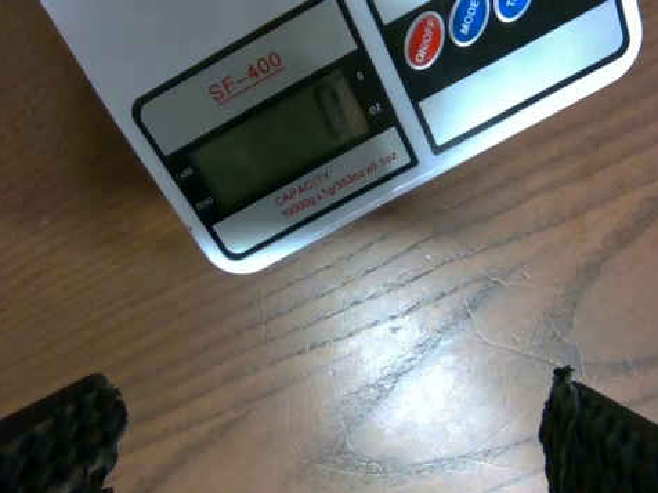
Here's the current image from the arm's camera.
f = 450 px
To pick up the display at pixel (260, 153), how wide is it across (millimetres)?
About 21 millimetres, judging by the image.
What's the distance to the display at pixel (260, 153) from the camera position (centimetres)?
The camera is 13.6 centimetres from the display at pixel (260, 153).
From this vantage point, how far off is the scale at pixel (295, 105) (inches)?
5.2 inches.
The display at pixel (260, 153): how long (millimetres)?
Roughly 52 millimetres.
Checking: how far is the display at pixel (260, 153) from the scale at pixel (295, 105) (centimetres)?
approx 1.8 centimetres
